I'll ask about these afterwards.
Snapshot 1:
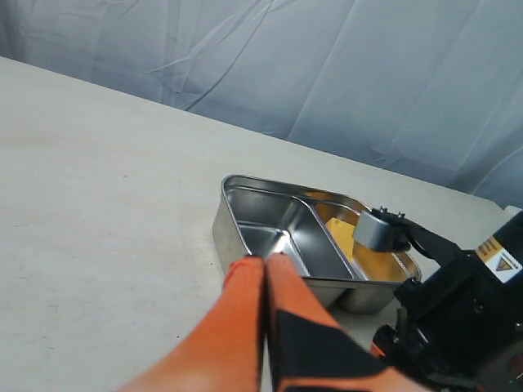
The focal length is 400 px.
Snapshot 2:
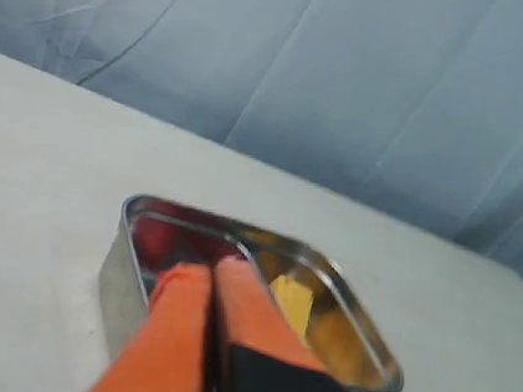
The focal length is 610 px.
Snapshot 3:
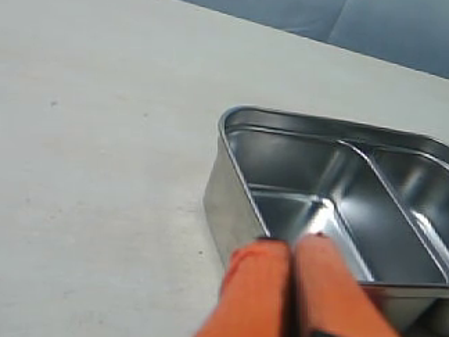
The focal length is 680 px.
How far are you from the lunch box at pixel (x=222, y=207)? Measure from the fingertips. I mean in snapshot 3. approx 29.9 centimeters
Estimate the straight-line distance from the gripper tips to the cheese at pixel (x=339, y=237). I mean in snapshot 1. About 38.5 centimeters from the cheese at pixel (x=339, y=237).
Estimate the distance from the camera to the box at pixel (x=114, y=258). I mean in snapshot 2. That's 42.5 centimeters.
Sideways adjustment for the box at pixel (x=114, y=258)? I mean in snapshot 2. 6.5 centimeters left.
